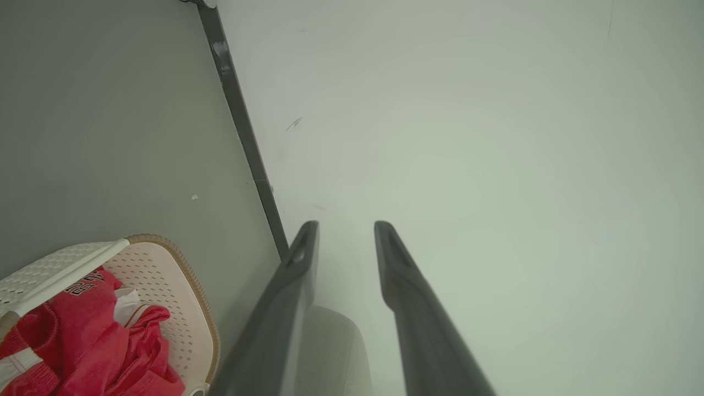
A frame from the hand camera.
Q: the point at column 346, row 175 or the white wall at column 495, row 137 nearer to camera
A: Weighing the point at column 346, row 175 against the white wall at column 495, row 137 for camera distance, the nearer is the white wall at column 495, row 137.
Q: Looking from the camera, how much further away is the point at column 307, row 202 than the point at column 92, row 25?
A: Along the optical axis, the point at column 307, row 202 lies beyond the point at column 92, row 25 by 47.1 cm.
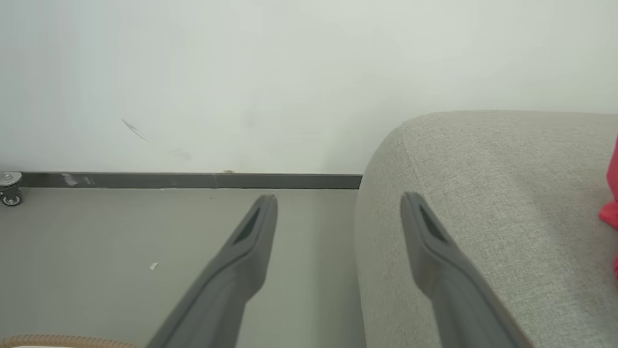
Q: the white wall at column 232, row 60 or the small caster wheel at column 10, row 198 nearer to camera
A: Weighing the white wall at column 232, row 60 against the small caster wheel at column 10, row 198 for camera distance, the nearer is the white wall.
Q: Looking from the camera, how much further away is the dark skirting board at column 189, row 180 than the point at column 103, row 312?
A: Along the optical axis, the dark skirting board at column 189, row 180 lies beyond the point at column 103, row 312 by 27.3 cm.
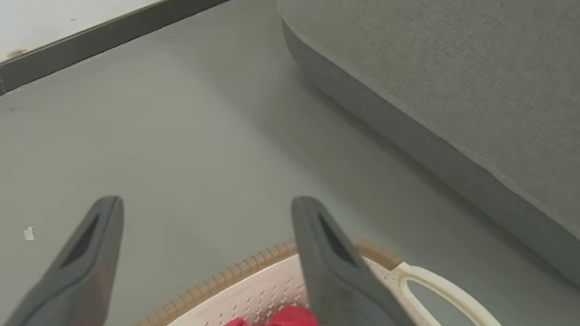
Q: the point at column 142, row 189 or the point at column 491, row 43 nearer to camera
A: Weighing the point at column 142, row 189 against the point at column 491, row 43 for camera distance, the nearer is the point at column 491, row 43.
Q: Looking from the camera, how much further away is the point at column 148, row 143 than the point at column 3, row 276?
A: Along the optical axis, the point at column 148, row 143 lies beyond the point at column 3, row 276 by 15.5 cm.
